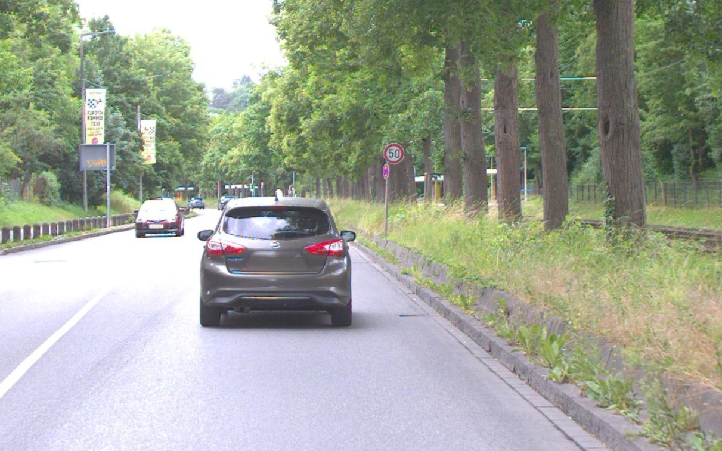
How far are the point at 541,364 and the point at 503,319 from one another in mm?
4412

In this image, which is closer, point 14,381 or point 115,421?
point 115,421

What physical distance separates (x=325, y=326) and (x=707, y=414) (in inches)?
493

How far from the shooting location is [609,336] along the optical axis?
15197mm

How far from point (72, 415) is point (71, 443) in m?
1.61

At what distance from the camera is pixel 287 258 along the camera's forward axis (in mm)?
22541

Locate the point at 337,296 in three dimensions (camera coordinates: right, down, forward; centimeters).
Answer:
(-26, 78, 2252)

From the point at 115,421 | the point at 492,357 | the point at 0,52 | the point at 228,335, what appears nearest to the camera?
the point at 115,421

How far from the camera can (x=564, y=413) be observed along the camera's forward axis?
47.6 feet

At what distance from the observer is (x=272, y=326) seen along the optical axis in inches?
946

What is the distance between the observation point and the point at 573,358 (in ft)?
52.6

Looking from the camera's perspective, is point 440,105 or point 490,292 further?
point 440,105

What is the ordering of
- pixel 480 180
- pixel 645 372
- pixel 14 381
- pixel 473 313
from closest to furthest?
pixel 645 372, pixel 14 381, pixel 473 313, pixel 480 180

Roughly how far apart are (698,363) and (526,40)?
30.3 meters

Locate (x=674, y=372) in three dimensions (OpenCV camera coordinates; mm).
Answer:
(1849, 863, 12117)

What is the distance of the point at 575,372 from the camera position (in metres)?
15.2

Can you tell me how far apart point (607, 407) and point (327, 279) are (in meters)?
9.32

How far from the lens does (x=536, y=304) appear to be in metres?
21.5

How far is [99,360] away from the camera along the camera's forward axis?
18802mm

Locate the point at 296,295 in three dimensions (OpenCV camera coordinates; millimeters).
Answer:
(-709, 775, 22562)

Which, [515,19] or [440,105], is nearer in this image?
[515,19]

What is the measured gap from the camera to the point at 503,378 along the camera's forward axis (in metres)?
17.4

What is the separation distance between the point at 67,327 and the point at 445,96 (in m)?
44.0
